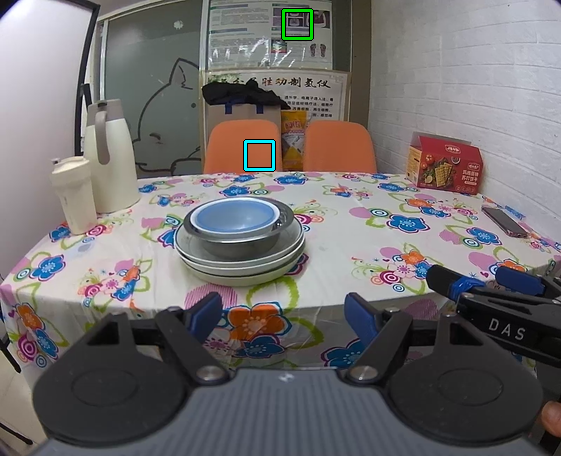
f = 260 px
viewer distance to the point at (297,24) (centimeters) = 125.9
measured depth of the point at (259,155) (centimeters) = 114.9
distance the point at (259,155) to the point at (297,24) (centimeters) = 99.1
